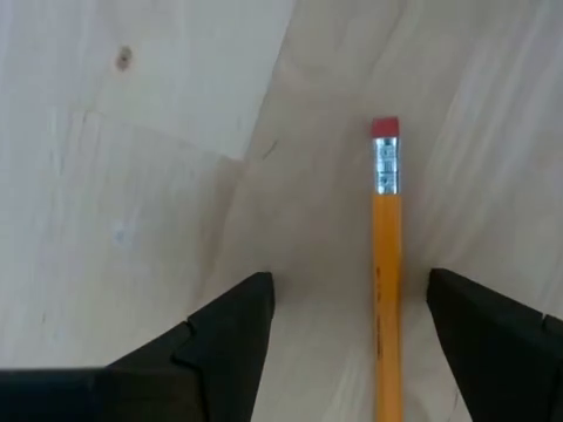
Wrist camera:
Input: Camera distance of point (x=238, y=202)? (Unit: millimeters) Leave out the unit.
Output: 94
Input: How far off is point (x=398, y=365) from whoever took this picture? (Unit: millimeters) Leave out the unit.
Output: 97
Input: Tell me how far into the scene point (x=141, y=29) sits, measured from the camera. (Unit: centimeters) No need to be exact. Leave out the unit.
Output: 9
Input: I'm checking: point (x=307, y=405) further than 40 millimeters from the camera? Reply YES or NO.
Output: YES.
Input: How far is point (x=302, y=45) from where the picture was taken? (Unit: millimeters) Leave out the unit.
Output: 86
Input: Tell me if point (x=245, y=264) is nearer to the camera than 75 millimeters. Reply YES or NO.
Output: NO.
